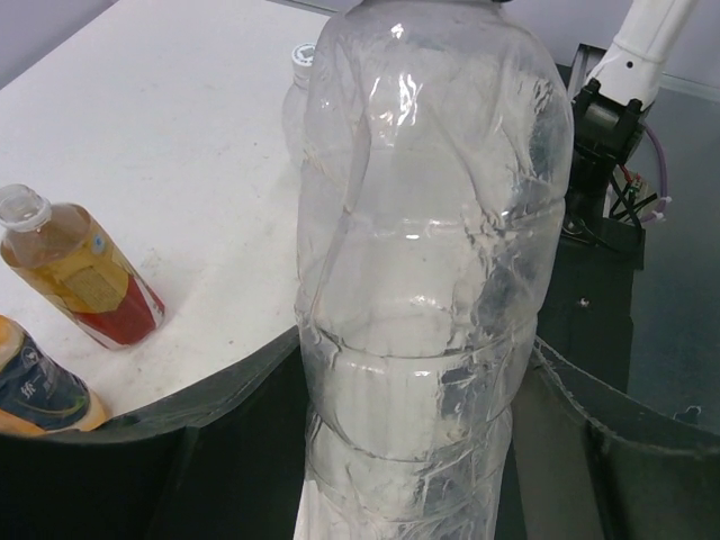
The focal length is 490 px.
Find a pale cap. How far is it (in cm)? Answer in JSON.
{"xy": [16, 205], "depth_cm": 33.9}
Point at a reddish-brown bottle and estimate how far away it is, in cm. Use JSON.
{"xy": [80, 271], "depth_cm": 37.9}
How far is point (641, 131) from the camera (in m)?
0.51
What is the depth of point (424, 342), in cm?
9.3
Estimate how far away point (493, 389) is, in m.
0.10
